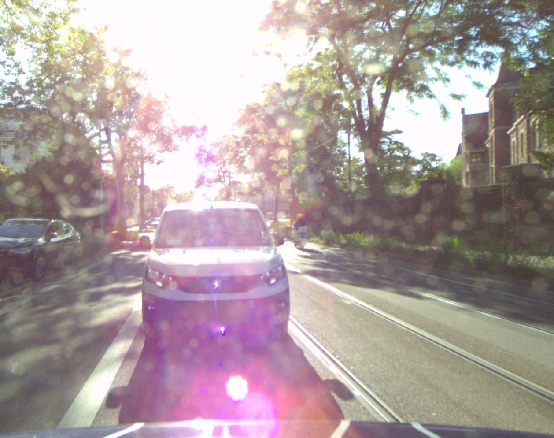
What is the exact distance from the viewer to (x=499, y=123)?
61437 millimetres

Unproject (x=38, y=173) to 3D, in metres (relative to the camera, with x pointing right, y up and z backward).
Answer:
(-16.54, 3.14, -25.24)

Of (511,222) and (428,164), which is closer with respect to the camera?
(511,222)

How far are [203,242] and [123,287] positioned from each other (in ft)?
13.1

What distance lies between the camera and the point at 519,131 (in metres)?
51.6

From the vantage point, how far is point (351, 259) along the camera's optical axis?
15.2 m

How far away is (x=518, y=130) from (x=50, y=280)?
5433 centimetres

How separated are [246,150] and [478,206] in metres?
36.6

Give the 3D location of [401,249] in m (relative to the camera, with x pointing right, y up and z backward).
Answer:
(4.09, -1.05, -14.89)

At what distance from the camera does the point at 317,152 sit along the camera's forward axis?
42.5m

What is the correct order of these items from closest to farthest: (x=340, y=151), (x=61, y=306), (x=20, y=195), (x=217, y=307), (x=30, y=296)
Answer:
(x=217, y=307), (x=61, y=306), (x=30, y=296), (x=20, y=195), (x=340, y=151)

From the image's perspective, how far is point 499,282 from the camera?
32.4 ft

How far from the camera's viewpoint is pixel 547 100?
642 inches

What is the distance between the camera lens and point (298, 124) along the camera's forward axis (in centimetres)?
2536

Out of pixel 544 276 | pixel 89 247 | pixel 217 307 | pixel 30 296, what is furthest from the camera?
pixel 89 247

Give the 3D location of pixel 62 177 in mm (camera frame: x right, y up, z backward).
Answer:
(-15092, 2889, -25802)

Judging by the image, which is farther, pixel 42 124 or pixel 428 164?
pixel 428 164

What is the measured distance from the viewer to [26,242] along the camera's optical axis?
952 cm

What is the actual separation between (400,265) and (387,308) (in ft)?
20.2

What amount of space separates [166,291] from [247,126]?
86.0 ft

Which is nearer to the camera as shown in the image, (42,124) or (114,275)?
(114,275)

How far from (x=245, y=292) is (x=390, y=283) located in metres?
6.55

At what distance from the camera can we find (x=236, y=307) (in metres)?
4.25
